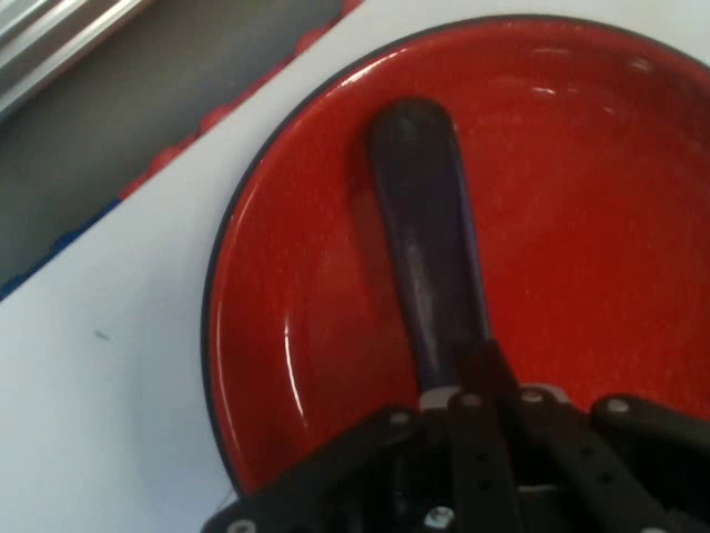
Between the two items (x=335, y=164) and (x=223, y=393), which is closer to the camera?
(x=223, y=393)

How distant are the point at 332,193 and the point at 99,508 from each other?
15.8 centimetres

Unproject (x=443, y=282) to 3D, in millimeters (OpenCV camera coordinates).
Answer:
(32, 6, 243)

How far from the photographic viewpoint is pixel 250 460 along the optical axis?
0.239 metres

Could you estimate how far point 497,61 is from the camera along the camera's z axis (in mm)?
279

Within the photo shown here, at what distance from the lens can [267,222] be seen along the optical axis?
26.9cm

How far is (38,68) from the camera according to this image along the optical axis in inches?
15.16

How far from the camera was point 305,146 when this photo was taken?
27.2 cm

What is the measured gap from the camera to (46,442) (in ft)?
0.908

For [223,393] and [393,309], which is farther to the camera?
[393,309]

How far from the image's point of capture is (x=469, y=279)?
9.56 inches

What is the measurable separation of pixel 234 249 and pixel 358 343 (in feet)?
0.210

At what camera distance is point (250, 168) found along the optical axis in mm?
265

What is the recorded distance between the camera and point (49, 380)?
282mm

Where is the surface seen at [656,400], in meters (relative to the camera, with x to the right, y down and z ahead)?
(0.117, 0.053, 0.265)

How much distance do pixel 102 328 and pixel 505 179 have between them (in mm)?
182

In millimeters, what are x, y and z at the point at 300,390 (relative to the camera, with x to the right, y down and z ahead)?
(-23, 50, 271)

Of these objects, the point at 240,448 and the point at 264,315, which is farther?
the point at 264,315

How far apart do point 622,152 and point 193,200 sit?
185mm

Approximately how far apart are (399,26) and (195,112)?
279 millimetres
